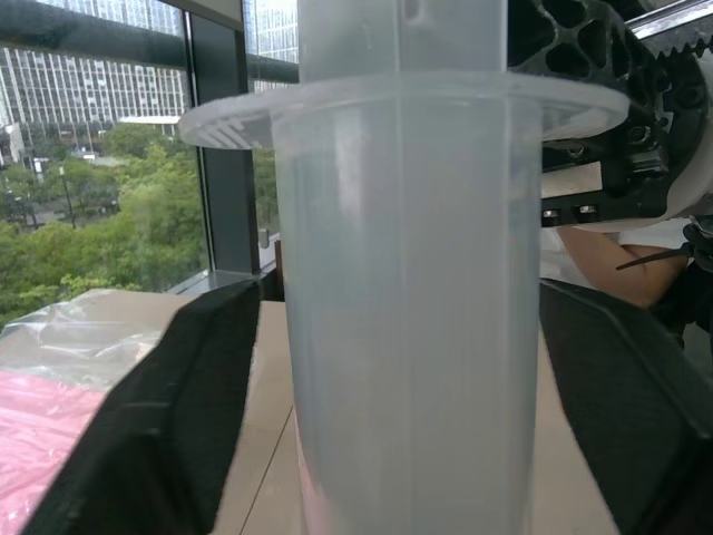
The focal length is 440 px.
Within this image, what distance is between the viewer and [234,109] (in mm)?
71

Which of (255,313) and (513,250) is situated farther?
(255,313)

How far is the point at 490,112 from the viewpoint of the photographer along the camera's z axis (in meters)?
0.063

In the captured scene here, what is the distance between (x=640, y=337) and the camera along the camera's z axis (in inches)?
2.69

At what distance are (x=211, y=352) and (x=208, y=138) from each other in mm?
42

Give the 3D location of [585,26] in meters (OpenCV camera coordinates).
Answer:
(0.047, -0.051, 0.090)

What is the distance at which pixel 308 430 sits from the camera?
83 mm

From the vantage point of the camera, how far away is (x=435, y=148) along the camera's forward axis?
6.5cm

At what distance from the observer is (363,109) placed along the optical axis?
6.3cm

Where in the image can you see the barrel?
(401, 311)

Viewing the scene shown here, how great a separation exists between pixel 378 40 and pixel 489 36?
1.8 cm

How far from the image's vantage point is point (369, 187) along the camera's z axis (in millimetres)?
67

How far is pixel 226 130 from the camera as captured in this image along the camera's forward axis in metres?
0.081

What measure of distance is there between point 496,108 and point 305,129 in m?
0.029

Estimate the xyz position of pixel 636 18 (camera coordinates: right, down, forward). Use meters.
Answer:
(0.072, -0.065, 0.113)

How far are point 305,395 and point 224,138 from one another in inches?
2.05

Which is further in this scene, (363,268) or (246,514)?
(246,514)

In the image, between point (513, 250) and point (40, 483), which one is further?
point (40, 483)
